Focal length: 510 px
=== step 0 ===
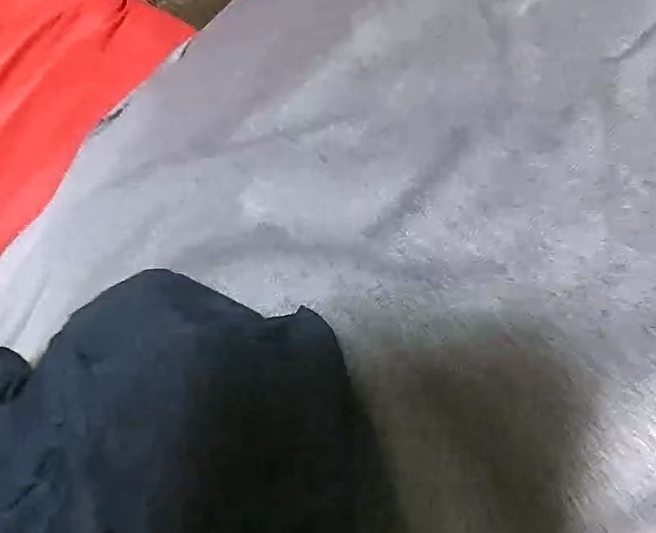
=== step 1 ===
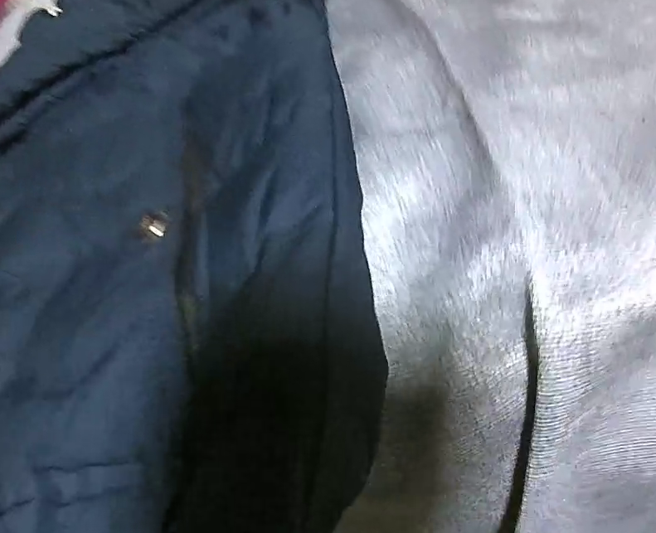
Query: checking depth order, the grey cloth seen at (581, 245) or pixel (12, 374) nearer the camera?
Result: grey cloth seen at (581, 245)
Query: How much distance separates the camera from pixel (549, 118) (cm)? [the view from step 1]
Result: 14.1
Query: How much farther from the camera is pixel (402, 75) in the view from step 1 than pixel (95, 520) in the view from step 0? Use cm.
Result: 5.0
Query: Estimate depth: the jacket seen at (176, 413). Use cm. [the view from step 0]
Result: 11.9
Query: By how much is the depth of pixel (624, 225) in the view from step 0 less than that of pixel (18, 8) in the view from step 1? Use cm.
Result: 50.1
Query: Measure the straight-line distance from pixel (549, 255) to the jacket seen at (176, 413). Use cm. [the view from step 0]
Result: 10.6
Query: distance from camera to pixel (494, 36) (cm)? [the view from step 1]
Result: 16.9
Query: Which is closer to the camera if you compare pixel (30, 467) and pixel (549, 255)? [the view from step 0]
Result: pixel (549, 255)
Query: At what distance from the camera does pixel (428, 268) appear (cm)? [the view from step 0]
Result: 14.8
